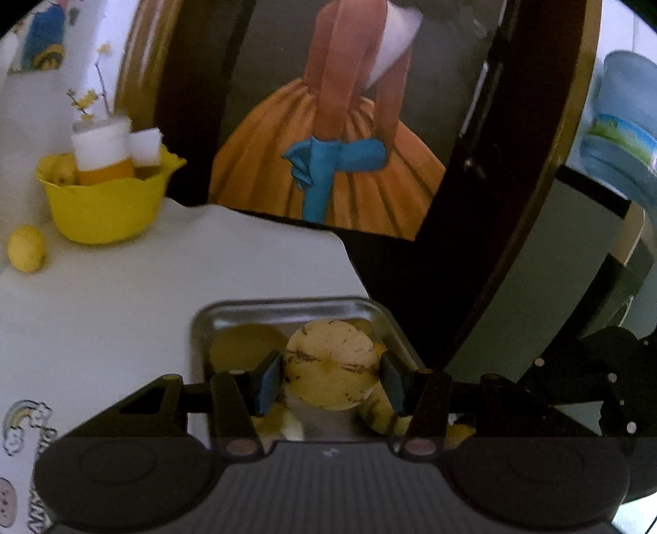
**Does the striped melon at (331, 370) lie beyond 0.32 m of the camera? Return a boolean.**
false

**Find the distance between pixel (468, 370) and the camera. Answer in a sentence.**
I'd say 0.788 m.

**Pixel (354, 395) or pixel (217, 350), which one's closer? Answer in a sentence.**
It's pixel (354, 395).

